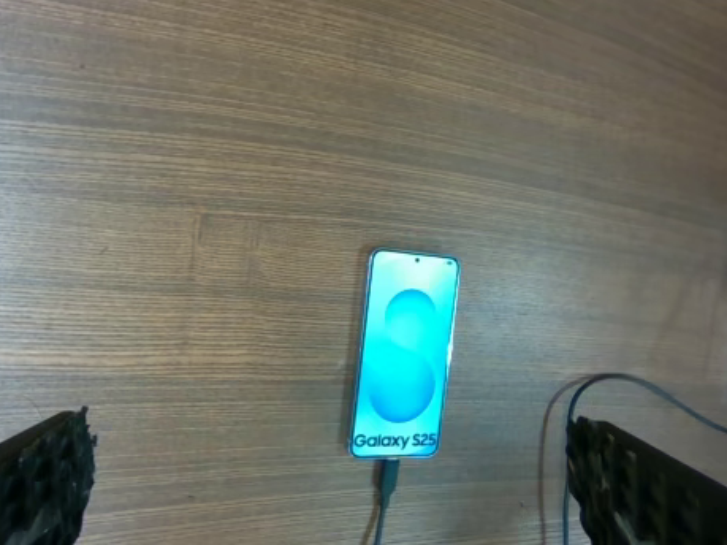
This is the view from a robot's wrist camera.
From the image, estimate how long the phone really is. I need it in centimeters. Digits only.
14.4
Estimate the camera's range to the phone. I need it in centimeters. Digits only.
36.4
